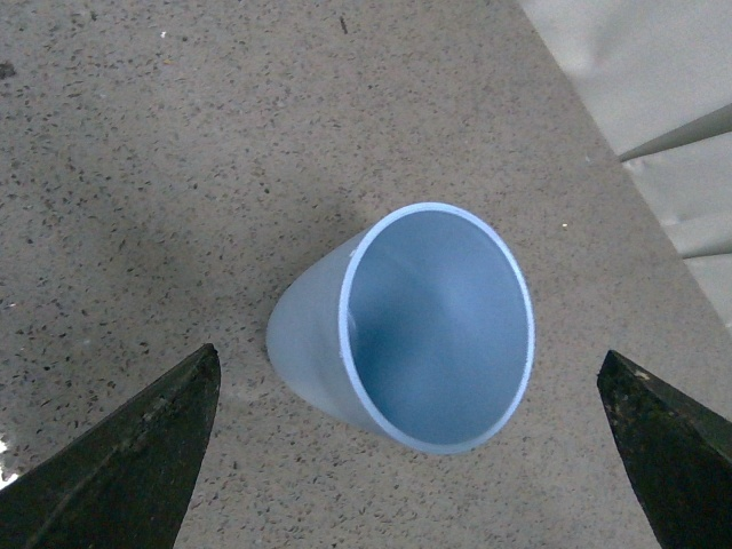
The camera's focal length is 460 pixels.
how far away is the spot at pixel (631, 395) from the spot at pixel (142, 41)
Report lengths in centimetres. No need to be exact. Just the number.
24
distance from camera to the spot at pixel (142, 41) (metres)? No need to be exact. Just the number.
0.21
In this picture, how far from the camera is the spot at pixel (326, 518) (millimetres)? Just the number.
220
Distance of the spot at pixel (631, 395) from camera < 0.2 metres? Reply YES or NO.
YES
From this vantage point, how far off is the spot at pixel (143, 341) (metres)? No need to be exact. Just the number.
0.19
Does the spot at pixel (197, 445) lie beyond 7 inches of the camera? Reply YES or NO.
NO
